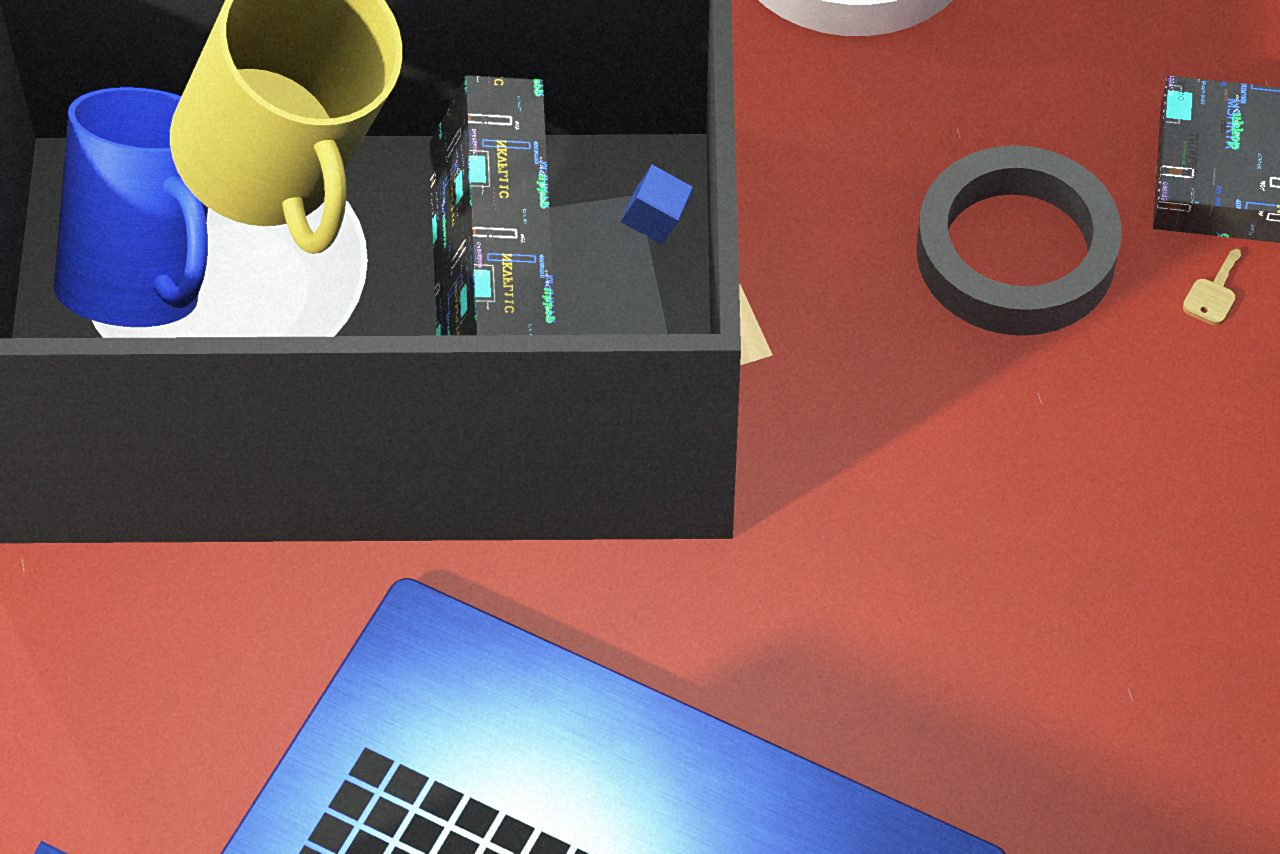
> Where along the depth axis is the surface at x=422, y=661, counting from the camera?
It's roughly 1.54 metres from the lens.
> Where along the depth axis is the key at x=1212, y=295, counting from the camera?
It's roughly 1.67 metres from the lens.
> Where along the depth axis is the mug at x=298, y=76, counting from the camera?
It's roughly 1.58 metres from the lens.
